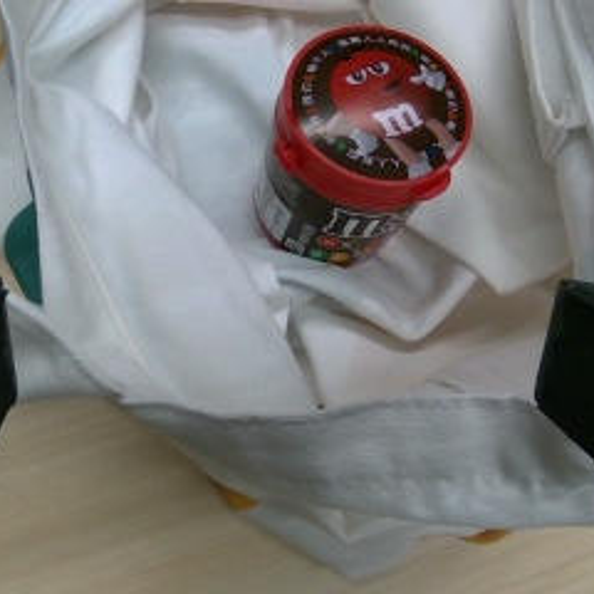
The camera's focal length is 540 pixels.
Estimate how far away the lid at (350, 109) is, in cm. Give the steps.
Real span ≈ 6.1 cm
Opposite edges: (285, 88), (464, 147)
Apparent span = √((464 − 285)² + (147 − 88)²) = 188 px
Distance from the camera = focal length × real span / apparent span = 540 × 6.1 / 188 = 17.5 cm
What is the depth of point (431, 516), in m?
0.134
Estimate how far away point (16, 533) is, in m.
0.205
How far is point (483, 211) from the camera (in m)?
0.234
